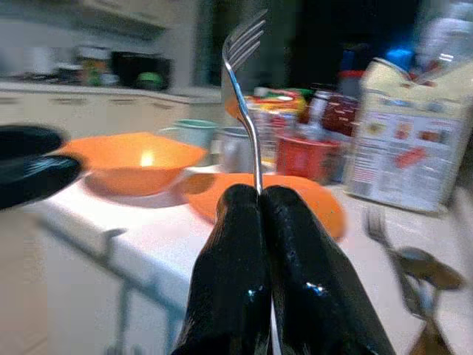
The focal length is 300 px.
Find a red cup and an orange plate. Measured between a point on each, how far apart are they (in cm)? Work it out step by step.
Red cup: at (306, 158), depth ≈ 50.4 cm
Orange plate: at (202, 188), depth ≈ 41.9 cm
Difference in the image plane ≈ 17.1 cm
Depth difference = 50.4 − 41.9 = 8.5 cm
Distance = √(difference in the image plane² + depth difference²) = √(17.1² + 8.5²) = 19.1 cm
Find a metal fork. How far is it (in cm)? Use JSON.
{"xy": [242, 42], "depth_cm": 13.7}
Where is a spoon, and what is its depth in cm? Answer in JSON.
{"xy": [419, 264], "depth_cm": 28.5}
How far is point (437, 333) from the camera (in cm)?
20.5
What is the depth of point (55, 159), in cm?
16.6
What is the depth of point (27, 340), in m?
0.91
